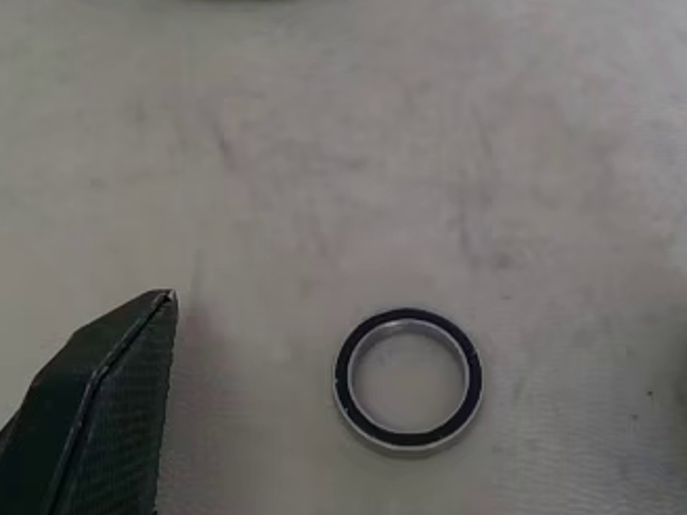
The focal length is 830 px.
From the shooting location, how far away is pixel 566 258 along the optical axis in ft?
0.385

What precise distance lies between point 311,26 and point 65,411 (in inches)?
3.52

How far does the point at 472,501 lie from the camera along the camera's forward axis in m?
0.101

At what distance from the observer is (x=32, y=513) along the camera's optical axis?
0.065m

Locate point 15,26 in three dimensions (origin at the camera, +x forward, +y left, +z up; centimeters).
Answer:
(14.4, 5.8, 4.1)

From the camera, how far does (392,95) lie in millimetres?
134

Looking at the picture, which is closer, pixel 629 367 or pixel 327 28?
pixel 629 367

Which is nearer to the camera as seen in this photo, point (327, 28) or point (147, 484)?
point (147, 484)

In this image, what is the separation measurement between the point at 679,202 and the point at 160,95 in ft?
0.273

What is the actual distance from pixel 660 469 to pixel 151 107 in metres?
0.092

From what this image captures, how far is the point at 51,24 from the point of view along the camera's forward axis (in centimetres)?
14.5

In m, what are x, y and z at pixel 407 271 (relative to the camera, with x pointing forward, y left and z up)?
(0.117, -0.009, -0.002)

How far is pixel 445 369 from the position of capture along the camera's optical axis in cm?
11.0

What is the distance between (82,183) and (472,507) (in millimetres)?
73

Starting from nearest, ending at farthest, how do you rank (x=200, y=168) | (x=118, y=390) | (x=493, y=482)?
(x=118, y=390) < (x=493, y=482) < (x=200, y=168)

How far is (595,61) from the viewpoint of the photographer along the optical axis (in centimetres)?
13.5

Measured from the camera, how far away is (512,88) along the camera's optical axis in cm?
13.3

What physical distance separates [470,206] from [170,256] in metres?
0.044

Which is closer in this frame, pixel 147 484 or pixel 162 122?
pixel 147 484

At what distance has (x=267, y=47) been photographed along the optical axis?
0.460 feet

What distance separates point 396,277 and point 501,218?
18 millimetres

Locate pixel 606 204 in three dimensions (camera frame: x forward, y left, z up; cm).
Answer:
(12.2, -3.9, 0.8)

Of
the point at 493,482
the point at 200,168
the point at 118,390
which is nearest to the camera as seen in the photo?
the point at 118,390
